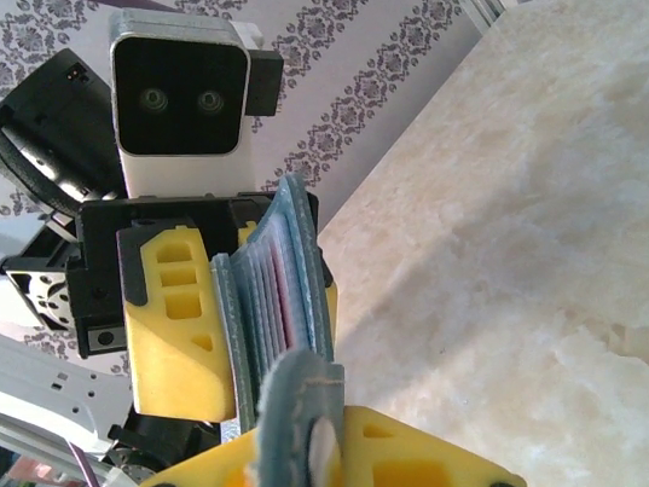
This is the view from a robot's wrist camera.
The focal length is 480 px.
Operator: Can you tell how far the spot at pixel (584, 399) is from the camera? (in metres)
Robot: 0.300 metres
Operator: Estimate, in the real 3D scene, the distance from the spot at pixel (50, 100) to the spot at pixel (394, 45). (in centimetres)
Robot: 68.9 centimetres
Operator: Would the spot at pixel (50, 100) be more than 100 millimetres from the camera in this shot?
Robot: yep
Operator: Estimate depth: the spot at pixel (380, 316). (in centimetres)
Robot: 51.2 centimetres
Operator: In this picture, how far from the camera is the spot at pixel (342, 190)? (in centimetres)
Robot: 82.3 centimetres
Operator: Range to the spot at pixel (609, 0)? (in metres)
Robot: 0.570 metres
